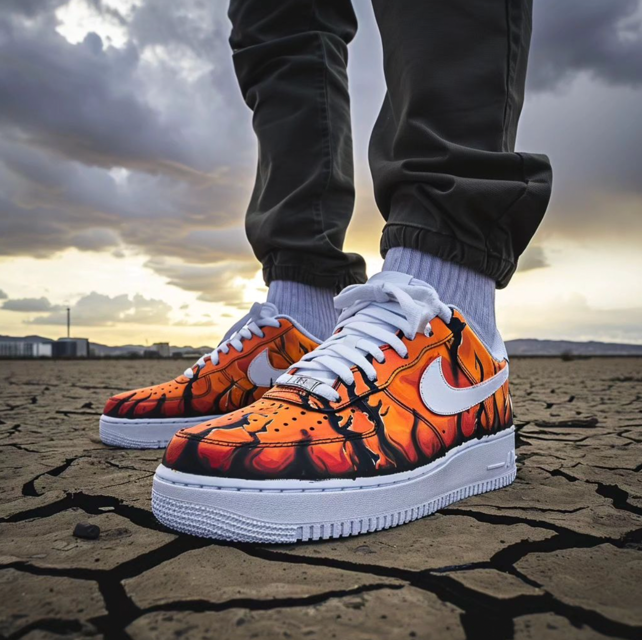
From the lens, the pant elastic cuff at pixel (448,250) is about 65.1 cm away.
The distance between the lens and the ribbed sock cuff at pixel (451,286) is 66.2 cm.
The segment joining the spot at (244,353) and the ribbed sock cuff at pixel (451,286) has a length of 24.0 cm.
The pant elastic cuff at pixel (448,250) and the ribbed rubber outsole at pixel (328,496) are 21.7 cm apart.
As far as I can tell, the ribbed rubber outsole at pixel (328,496) is 55.1 cm from the camera.
Between the spot at (244,353) and the spot at (453,273), the greater distance from the camera belongs to the spot at (244,353).
The distance from the camera to the spot at (398,267) is 66.8 cm.
The distance from the camera to the spot at (452,143) is 63.8 cm.
